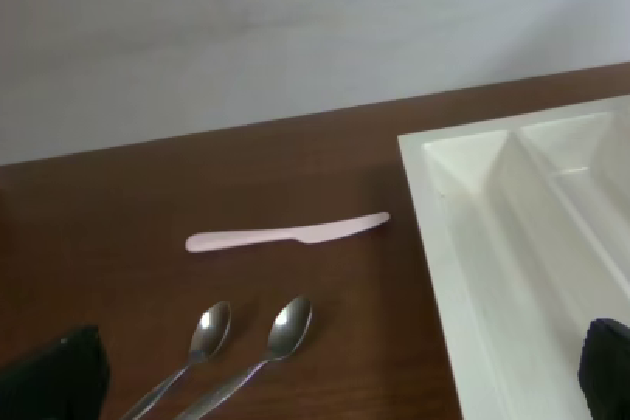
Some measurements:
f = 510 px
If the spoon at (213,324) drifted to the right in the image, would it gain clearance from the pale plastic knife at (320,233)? No
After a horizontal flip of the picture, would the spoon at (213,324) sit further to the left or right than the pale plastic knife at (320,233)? Right
